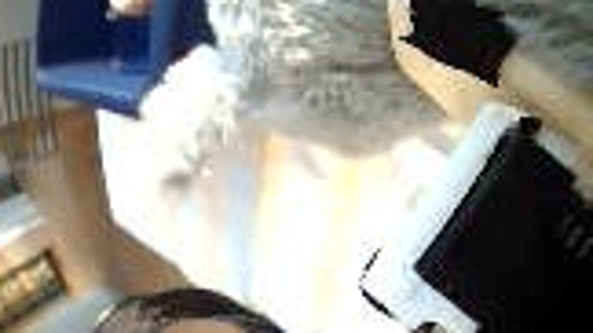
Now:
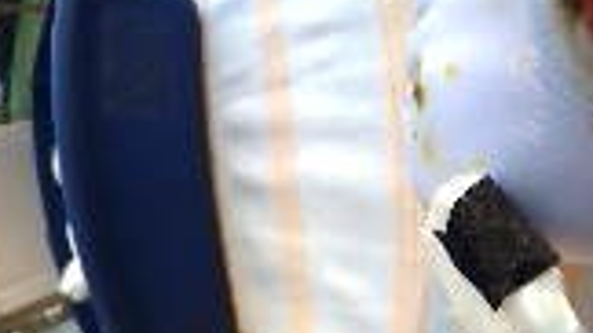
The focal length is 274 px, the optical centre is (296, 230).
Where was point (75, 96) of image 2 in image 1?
moved
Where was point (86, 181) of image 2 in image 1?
moved
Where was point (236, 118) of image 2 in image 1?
out of view
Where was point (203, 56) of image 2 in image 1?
out of view
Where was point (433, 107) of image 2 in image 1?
moved
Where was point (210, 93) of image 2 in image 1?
out of view
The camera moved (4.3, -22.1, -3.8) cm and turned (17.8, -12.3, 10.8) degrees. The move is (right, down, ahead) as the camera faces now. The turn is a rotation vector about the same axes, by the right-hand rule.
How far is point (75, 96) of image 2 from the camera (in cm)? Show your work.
Same point in image 1: it moved, so can't triangulate
Estimated depth: about 9.2 cm
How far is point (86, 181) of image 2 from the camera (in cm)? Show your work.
Same point in image 1: it moved, so can't triangulate
Estimated depth: about 10.3 cm
